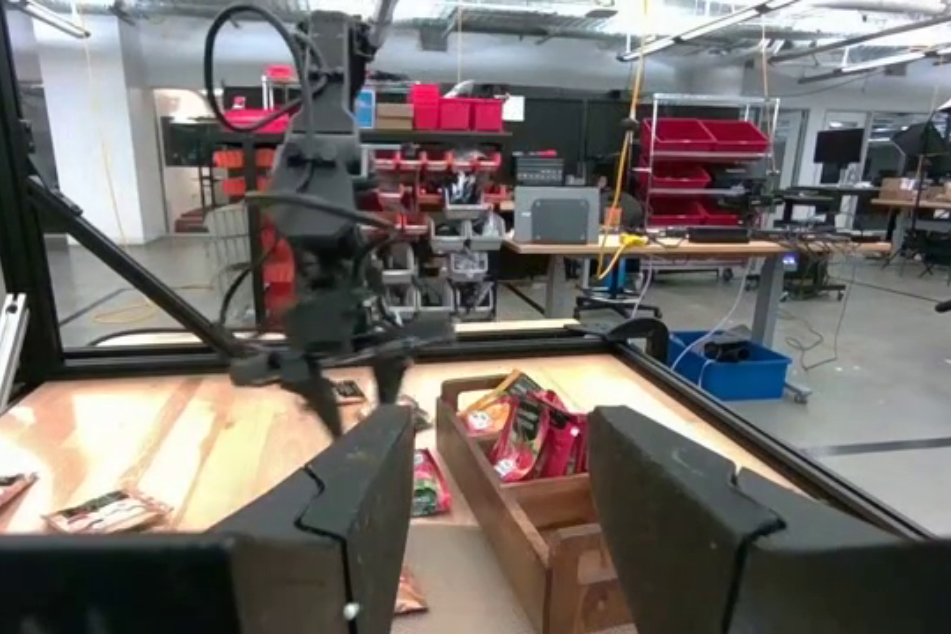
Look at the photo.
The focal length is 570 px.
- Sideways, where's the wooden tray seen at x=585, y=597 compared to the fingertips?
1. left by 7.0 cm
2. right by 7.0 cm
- 2.
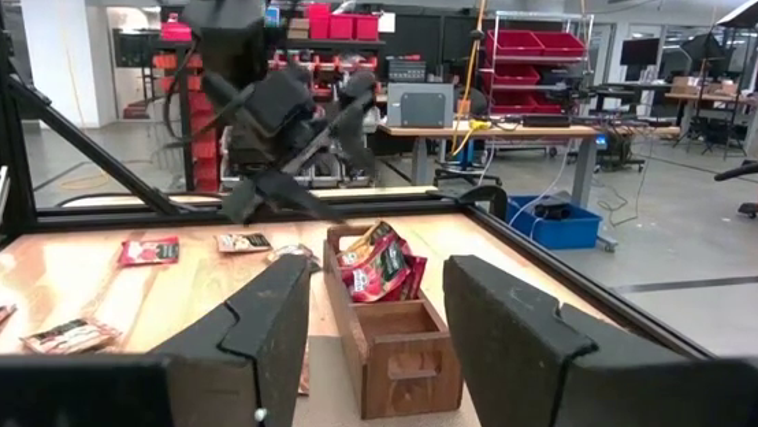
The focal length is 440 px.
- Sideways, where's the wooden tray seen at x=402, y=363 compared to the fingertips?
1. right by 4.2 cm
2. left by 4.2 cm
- 1.
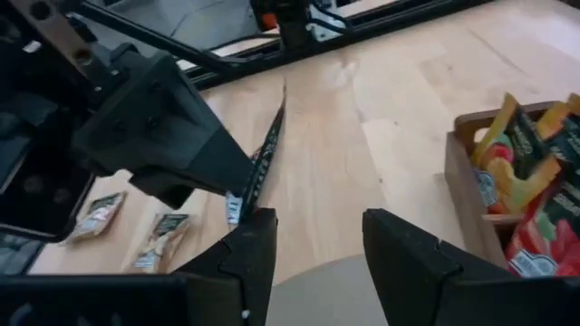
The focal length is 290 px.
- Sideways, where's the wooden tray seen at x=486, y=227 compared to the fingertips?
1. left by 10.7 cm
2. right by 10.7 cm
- 2.
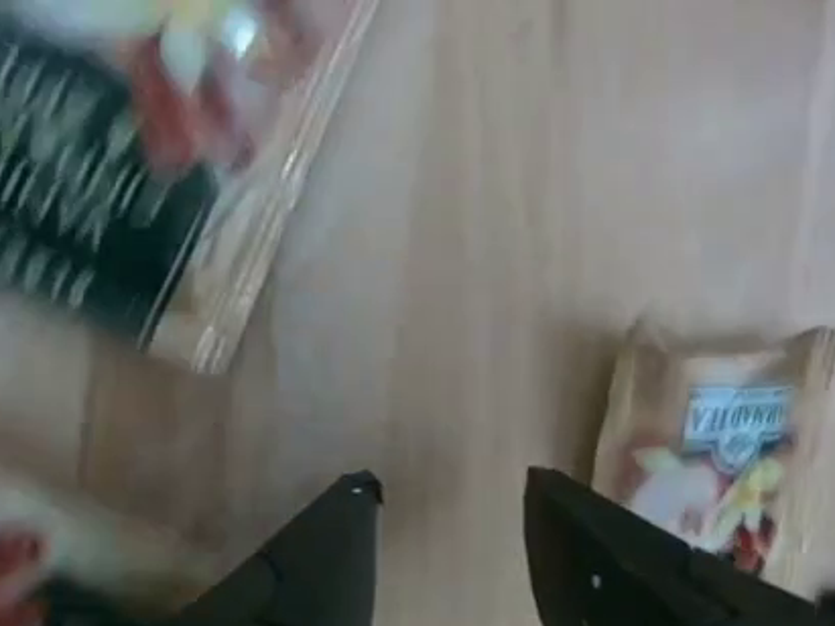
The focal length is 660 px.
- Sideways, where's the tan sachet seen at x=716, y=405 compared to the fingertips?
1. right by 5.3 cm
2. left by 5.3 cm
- 1.
